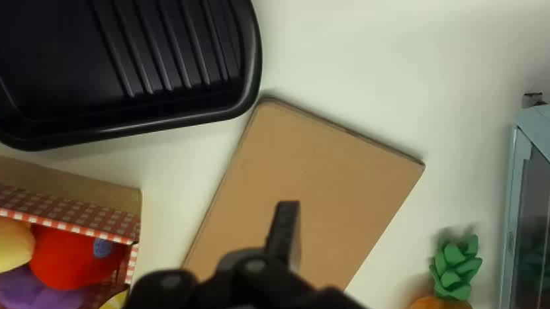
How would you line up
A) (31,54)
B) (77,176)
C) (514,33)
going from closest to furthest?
1. (514,33)
2. (31,54)
3. (77,176)

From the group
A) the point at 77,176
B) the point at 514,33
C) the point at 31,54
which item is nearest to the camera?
the point at 514,33

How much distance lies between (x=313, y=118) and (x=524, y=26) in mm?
203

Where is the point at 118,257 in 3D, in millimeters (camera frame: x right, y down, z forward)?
(-142, 96, 470)

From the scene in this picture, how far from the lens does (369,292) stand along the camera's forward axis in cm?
55.8

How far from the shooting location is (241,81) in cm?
42.4

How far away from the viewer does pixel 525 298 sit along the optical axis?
17.61 inches

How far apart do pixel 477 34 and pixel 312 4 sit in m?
0.15

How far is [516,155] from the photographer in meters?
0.42

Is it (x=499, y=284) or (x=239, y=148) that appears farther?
(x=499, y=284)

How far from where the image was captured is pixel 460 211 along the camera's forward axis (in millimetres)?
499

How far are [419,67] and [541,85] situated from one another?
0.389ft

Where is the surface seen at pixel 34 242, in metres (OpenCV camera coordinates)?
(-0.201, 0.075, 0.440)

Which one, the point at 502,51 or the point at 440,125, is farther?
the point at 440,125

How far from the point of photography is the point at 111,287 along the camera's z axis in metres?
0.55

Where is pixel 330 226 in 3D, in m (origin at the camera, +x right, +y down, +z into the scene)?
(0.058, 0.074, 0.497)

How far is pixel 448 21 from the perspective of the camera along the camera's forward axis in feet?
1.33

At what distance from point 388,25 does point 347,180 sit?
0.15 meters

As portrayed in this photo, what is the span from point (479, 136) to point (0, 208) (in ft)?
1.36

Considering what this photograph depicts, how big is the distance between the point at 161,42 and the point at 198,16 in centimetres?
4.0

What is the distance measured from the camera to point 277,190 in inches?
18.91

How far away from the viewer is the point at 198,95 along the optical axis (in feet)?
1.48

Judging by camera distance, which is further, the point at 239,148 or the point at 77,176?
the point at 77,176
